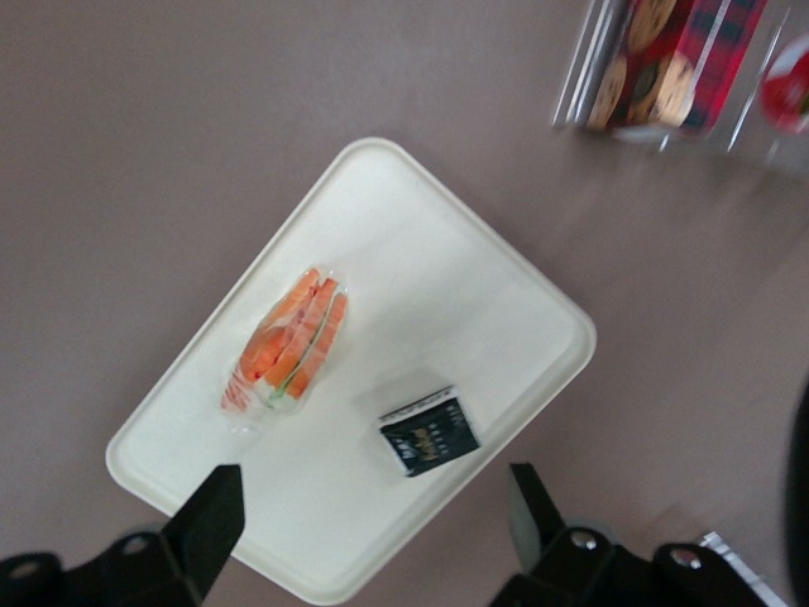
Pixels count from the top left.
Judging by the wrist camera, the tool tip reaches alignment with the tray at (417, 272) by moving up.
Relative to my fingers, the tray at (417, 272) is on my right.
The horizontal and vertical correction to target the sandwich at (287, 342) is 7 cm left and 1 cm up.
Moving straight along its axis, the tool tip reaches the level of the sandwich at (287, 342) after 17 cm.
